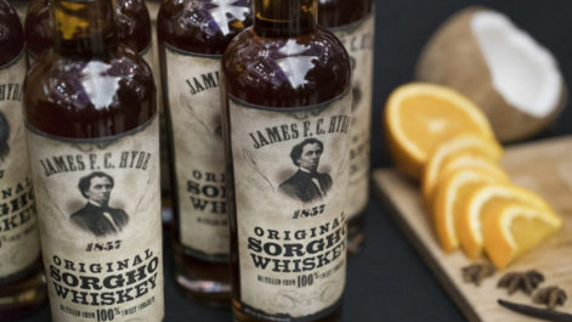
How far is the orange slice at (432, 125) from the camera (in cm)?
110.8
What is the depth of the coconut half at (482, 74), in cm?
117.9
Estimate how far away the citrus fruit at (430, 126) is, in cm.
110.8
